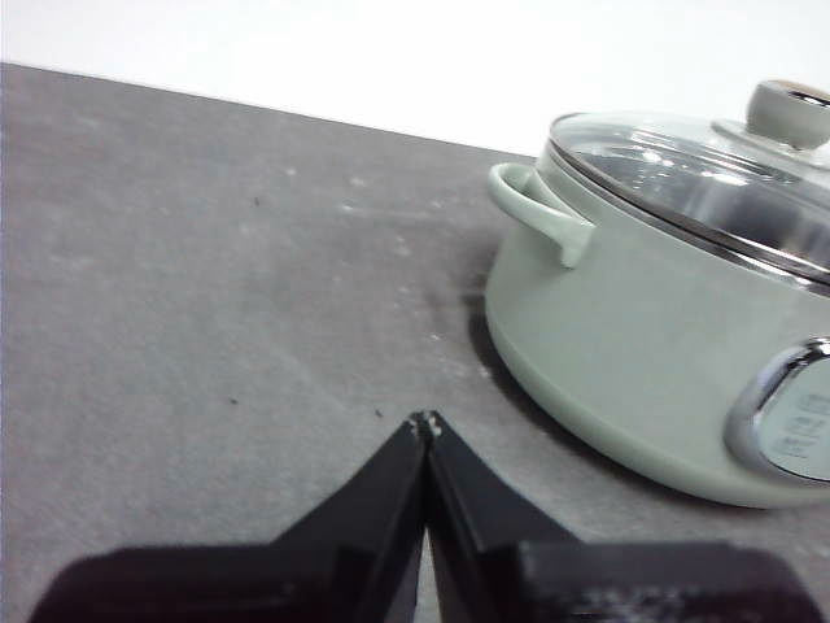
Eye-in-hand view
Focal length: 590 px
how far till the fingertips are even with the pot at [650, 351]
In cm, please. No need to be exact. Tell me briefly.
Looks like 13 centimetres.
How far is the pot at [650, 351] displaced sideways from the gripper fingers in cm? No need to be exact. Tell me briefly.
Roughly 10 centimetres right.
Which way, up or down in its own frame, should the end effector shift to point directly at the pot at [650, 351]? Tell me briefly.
Move down.
